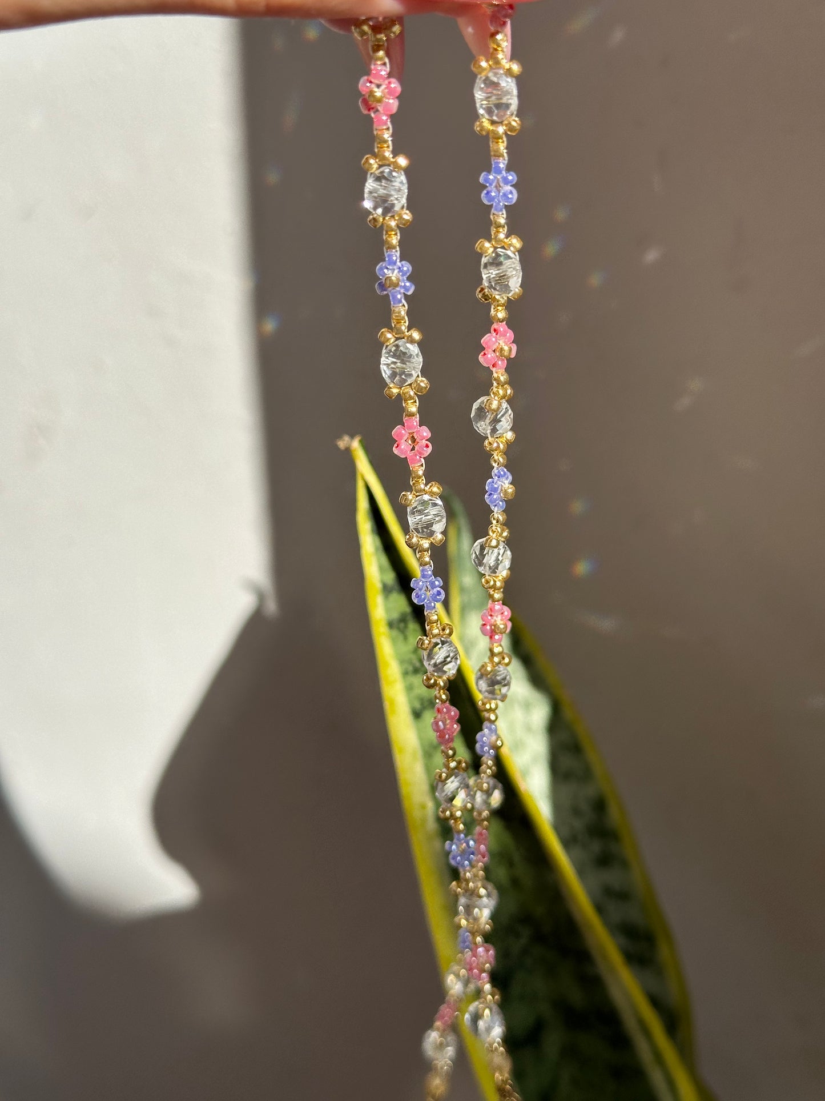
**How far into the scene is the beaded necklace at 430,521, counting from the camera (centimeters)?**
The camera is 15.6 cm from the beaded necklace at 430,521.

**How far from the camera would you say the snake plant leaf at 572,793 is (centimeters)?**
Somewhere near 19.7 cm.

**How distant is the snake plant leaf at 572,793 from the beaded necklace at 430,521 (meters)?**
0.079 m or so.

